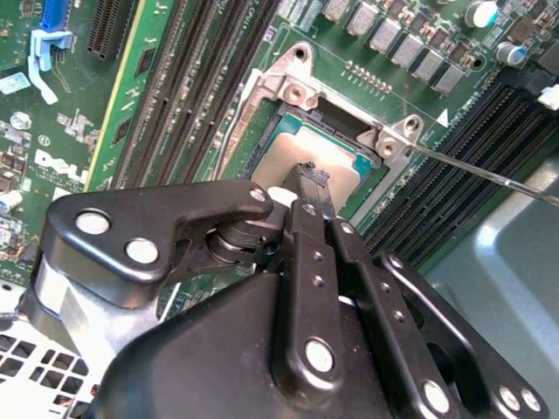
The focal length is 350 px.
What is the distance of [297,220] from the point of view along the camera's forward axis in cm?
11.0

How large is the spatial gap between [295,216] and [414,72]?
73mm

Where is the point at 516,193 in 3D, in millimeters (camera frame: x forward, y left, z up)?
(164, -114, 7)

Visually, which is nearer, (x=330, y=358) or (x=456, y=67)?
(x=330, y=358)

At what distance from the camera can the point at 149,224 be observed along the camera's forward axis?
77 mm

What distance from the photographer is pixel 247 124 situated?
0.148m

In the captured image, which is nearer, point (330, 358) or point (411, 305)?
point (330, 358)

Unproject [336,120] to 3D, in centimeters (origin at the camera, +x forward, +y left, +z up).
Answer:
(14.5, -2.4, 3.7)

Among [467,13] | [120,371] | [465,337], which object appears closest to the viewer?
[120,371]

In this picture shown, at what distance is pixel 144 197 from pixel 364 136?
9.8cm

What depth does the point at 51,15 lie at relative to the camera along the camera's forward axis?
0.393ft

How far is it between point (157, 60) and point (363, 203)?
109mm

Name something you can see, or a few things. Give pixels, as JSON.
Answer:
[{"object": "thin wire locking lever", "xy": [490, 175]}]

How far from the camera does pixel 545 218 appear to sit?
0.494 ft

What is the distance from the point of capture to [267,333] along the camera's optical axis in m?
0.069

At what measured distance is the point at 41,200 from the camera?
171 mm

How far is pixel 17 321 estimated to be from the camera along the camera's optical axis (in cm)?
24.3

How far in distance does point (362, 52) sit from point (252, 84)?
0.044 meters
